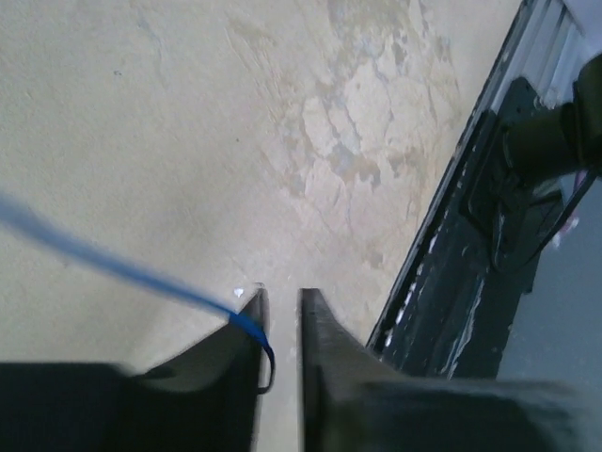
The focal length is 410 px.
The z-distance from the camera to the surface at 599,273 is 17.5in.
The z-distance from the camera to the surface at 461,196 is 13.8in.
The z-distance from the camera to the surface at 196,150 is 9.4in.
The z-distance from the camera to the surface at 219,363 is 3.2in.
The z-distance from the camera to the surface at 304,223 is 10.6in.
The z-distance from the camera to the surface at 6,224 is 7.4in.
